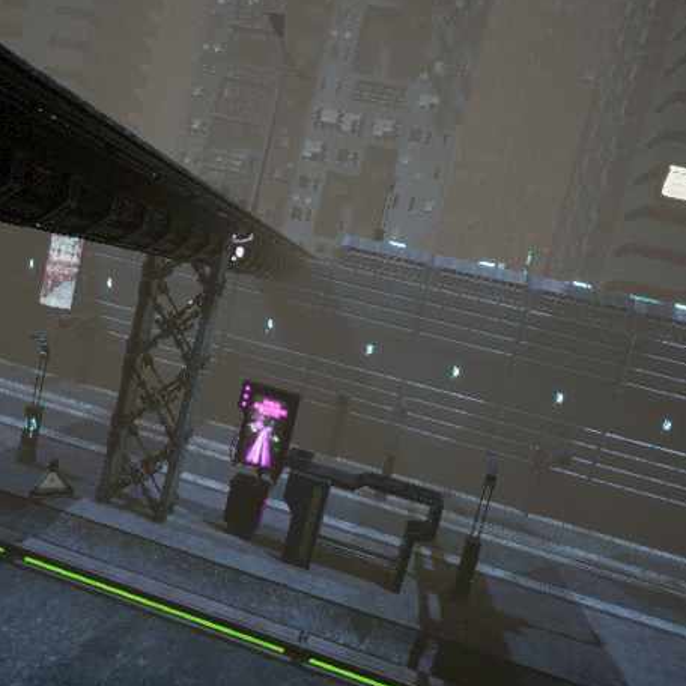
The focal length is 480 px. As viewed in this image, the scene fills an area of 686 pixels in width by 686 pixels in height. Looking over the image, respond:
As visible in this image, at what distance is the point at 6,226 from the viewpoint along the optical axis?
3232 centimetres

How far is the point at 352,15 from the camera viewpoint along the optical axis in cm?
4283

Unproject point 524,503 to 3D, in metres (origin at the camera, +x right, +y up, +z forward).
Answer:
(10.79, -9.61, 30.15)

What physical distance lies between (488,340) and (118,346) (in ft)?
80.4

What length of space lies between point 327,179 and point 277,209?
5.49m

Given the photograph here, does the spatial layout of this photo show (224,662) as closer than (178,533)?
Yes

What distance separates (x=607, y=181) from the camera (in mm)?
48244

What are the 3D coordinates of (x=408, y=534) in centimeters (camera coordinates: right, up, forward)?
(231, -696, 1796)

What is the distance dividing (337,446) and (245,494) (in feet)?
41.5

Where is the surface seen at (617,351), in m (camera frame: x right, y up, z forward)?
(15.86, -0.43, 29.26)

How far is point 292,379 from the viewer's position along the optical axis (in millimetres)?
31438

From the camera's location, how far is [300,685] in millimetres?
14282

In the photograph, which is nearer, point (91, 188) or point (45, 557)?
point (91, 188)

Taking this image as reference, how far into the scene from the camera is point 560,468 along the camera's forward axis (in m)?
30.3

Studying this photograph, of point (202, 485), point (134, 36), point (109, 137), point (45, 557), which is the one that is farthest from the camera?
point (134, 36)

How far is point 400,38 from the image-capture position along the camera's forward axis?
154 feet

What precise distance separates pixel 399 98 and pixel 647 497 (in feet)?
121

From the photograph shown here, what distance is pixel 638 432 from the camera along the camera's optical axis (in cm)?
2971

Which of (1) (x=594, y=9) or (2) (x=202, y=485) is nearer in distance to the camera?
(2) (x=202, y=485)

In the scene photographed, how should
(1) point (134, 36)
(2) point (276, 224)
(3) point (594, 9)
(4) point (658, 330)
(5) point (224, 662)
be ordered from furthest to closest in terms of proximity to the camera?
(3) point (594, 9)
(1) point (134, 36)
(2) point (276, 224)
(4) point (658, 330)
(5) point (224, 662)

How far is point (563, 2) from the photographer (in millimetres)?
64032

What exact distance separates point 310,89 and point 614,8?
47.5m

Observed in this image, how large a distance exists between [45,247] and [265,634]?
29.7 meters
